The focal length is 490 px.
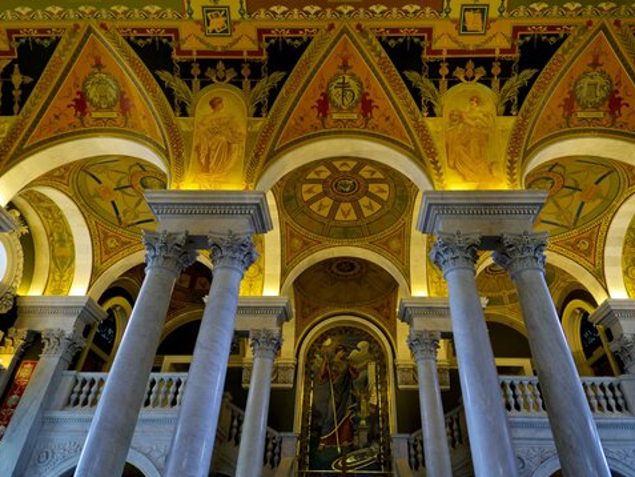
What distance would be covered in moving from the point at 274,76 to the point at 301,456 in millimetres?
9229

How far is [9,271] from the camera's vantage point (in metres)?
10.5

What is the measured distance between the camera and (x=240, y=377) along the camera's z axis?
44.7ft

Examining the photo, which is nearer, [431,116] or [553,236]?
[431,116]

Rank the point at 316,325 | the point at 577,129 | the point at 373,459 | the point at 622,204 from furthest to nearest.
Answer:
the point at 316,325 → the point at 373,459 → the point at 622,204 → the point at 577,129

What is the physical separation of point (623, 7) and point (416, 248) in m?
5.90

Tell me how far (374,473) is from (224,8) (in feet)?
34.1

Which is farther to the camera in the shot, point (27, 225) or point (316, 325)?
point (316, 325)

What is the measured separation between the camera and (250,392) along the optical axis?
30.1ft

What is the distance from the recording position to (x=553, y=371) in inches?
210

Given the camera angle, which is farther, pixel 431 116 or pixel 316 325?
pixel 316 325

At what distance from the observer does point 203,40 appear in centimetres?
760

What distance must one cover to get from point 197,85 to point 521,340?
11257 millimetres

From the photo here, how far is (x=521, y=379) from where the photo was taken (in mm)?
9602

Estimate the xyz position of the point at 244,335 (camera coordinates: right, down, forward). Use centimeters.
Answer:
(-151, 200, 1030)

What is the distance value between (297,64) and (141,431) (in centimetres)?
707

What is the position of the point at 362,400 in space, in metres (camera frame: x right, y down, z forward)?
(1.23, 4.35, 13.21)

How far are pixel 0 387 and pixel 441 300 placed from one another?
341 inches

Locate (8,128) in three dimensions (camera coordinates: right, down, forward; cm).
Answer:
(-474, -169, 780)

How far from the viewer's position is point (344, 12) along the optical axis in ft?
24.3

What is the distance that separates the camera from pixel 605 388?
9.45 metres

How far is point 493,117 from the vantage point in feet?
24.2

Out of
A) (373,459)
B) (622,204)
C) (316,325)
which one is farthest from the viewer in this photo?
(316,325)
